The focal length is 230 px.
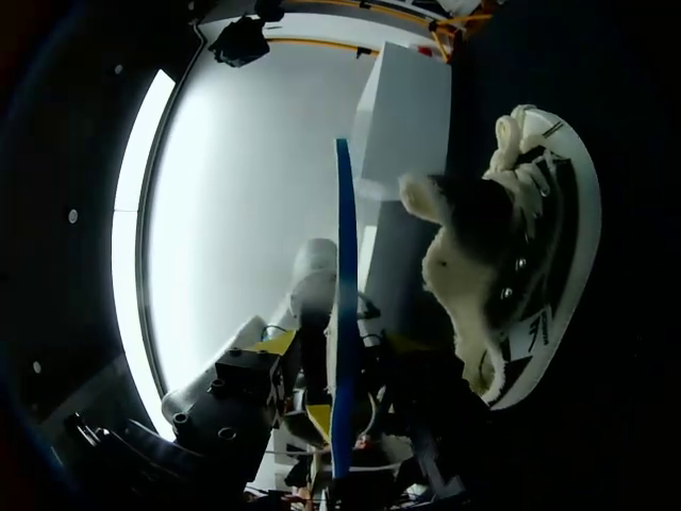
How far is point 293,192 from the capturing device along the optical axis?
1.52 meters

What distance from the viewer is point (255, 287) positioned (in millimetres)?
1572

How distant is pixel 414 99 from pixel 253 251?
4.862 feet

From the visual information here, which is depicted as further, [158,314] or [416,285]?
[158,314]

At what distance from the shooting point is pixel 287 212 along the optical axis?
5.050ft

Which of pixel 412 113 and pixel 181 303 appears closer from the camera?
pixel 412 113

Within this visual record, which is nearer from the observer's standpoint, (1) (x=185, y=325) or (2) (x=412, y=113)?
(2) (x=412, y=113)

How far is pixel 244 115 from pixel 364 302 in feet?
5.77

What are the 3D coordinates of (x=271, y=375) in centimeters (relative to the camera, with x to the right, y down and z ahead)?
(-2.4, 4.2, 6.7)

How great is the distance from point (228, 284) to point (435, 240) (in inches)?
66.45

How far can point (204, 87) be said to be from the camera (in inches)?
51.45

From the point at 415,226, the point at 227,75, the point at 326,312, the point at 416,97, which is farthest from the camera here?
the point at 227,75

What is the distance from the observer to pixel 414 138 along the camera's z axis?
319mm

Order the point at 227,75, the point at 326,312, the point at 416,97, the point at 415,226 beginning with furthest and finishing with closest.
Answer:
the point at 227,75, the point at 415,226, the point at 416,97, the point at 326,312

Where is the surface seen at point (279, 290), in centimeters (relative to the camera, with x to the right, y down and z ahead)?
(-45.4, 27.4, 158.6)

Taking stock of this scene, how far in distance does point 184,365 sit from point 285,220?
167.5cm

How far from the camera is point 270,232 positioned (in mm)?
1546

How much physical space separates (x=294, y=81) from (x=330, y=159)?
760 mm

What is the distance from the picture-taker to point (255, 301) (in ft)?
5.19

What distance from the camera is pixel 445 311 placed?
283mm

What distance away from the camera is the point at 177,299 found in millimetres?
1482

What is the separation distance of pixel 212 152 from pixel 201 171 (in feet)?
0.56

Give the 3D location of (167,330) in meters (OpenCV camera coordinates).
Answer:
(-1.560, 0.701, 1.482)
